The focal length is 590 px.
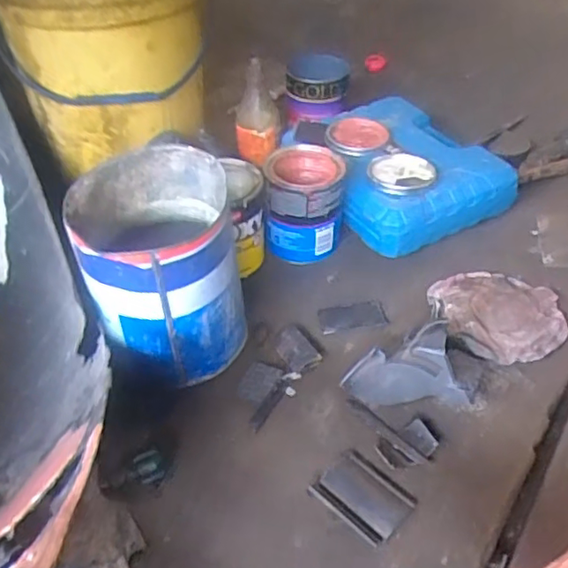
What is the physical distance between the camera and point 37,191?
2.410ft

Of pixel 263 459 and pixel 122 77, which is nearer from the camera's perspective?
pixel 263 459

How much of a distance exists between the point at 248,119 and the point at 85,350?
1.607 feet

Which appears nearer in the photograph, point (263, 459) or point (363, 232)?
point (263, 459)

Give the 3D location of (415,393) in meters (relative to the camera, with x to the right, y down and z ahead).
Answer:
(0.132, 0.110, 0.595)

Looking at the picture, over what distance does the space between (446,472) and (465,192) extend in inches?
14.54

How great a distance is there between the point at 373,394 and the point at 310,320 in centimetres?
13.3

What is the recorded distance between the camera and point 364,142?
0.86m

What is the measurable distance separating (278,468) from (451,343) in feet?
0.78

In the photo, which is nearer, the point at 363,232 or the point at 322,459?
the point at 322,459

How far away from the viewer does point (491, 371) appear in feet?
2.12

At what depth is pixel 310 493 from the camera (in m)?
0.54

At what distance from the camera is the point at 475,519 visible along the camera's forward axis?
21.06 inches

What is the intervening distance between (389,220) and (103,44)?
0.40 meters

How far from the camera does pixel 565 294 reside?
0.72 metres

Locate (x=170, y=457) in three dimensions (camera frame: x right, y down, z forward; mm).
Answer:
(-114, 174, 596)

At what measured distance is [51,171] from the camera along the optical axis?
31.32 inches

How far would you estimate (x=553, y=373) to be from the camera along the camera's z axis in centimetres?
63.6

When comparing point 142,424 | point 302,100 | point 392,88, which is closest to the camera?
point 142,424

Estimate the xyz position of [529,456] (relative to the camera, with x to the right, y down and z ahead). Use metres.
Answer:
(0.241, 0.169, 0.583)

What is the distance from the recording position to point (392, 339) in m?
0.68

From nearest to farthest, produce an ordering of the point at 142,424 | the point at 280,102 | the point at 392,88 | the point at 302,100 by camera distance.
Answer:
the point at 142,424 < the point at 302,100 < the point at 280,102 < the point at 392,88

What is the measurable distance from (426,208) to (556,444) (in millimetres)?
314
